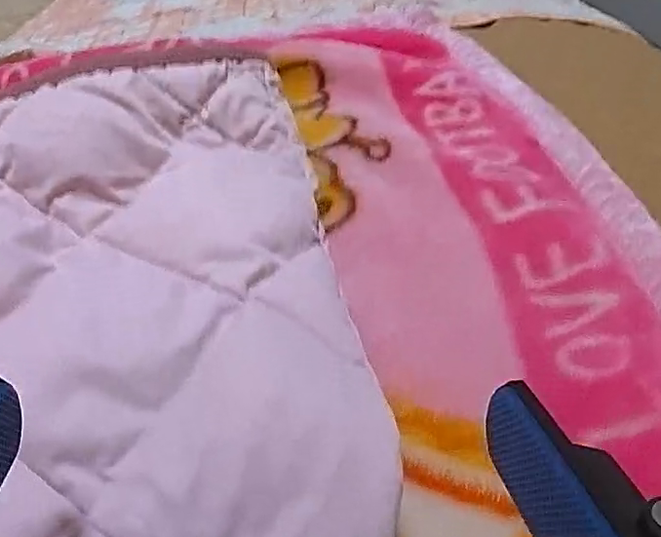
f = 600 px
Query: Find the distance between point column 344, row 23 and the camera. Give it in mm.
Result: 600 mm
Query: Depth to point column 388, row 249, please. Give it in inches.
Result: 13.0 in
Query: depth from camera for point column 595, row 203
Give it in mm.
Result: 348 mm
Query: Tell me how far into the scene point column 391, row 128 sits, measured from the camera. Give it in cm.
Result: 42.2 cm
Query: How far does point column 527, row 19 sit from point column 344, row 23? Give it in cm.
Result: 21.7 cm
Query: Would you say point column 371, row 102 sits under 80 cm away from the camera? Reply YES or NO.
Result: YES
